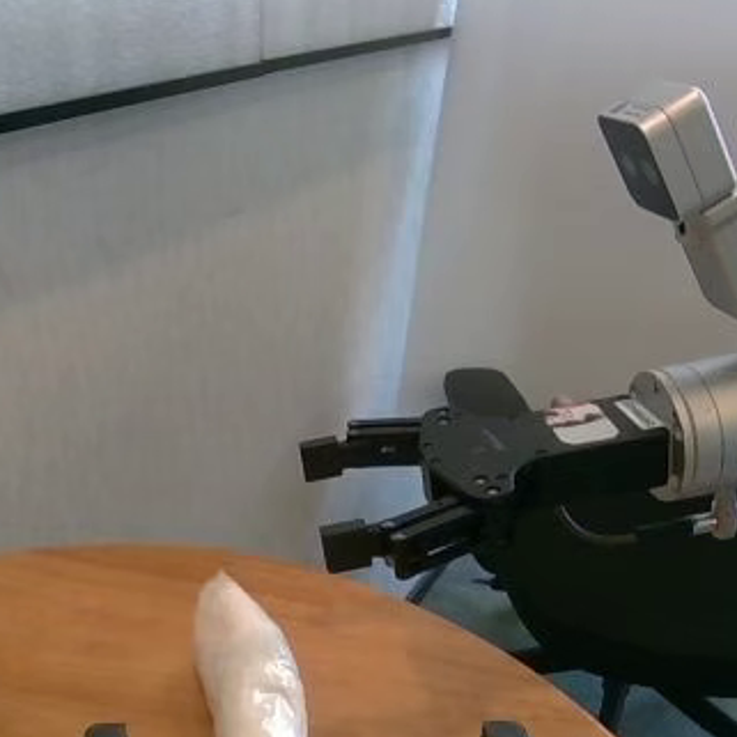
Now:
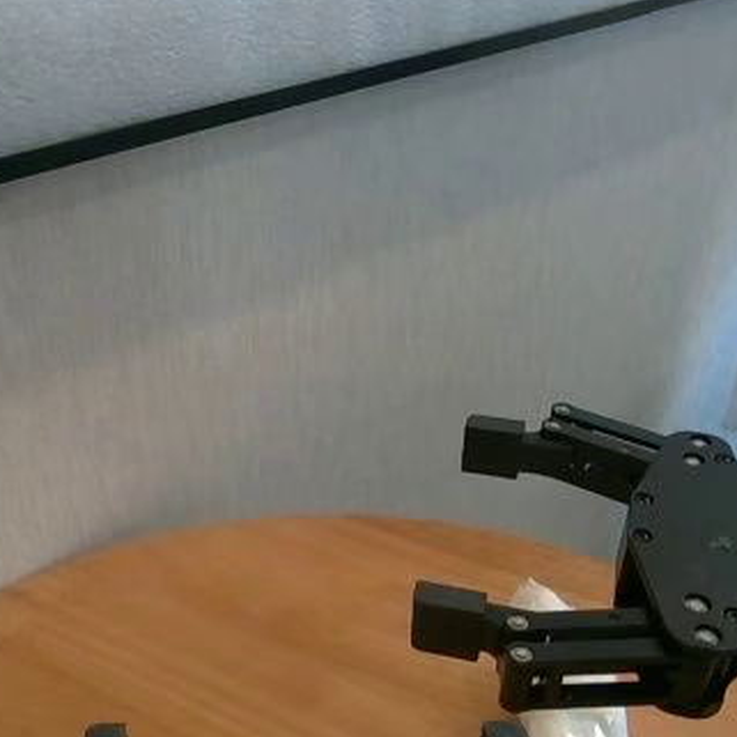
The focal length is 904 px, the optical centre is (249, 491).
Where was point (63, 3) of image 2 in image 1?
out of view
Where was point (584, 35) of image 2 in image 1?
[210, 93]
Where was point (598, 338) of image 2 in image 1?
[268, 369]
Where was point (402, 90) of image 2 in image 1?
[40, 140]
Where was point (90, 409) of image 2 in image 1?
out of view
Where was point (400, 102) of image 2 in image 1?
[40, 151]
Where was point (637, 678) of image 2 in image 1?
moved
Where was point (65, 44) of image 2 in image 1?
out of view
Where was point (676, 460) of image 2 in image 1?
moved
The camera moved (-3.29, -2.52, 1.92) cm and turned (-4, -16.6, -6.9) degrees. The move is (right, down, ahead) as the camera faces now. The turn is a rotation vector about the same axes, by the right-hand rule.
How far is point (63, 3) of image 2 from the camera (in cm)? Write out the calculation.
In image 1: out of view, so can't triangulate
Depth by eye ~ 40.7 cm
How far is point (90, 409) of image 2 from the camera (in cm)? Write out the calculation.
In image 1: out of view, so can't triangulate
Depth by eye ~ 53.8 cm
